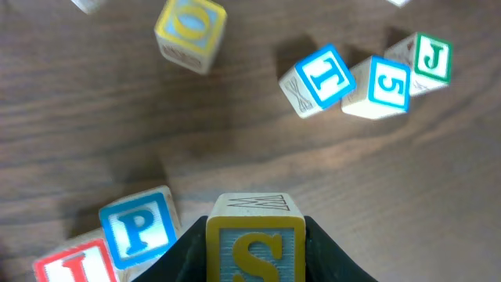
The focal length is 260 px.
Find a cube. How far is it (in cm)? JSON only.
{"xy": [421, 51], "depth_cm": 16.8}
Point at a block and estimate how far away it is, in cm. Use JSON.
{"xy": [254, 236], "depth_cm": 7.6}
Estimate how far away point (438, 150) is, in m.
0.202
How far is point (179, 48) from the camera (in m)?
0.137
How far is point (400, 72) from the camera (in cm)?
16.2
